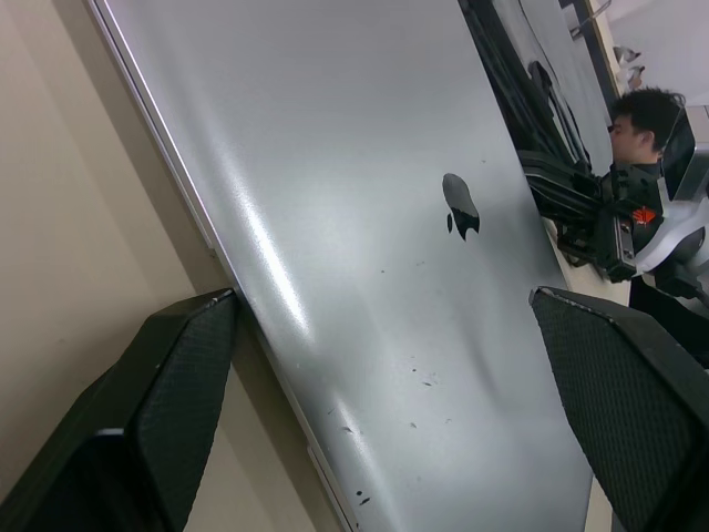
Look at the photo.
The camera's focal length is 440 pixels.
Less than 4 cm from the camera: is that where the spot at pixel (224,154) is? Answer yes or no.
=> No.
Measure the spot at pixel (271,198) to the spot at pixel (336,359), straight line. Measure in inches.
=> Roughly 1.6 in.
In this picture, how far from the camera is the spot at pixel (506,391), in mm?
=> Roughly 153 mm.
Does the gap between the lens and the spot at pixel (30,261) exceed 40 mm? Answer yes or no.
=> Yes.
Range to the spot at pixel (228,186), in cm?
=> Roughly 9.6 cm.
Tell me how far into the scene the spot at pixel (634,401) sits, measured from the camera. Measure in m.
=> Roughly 0.065 m.
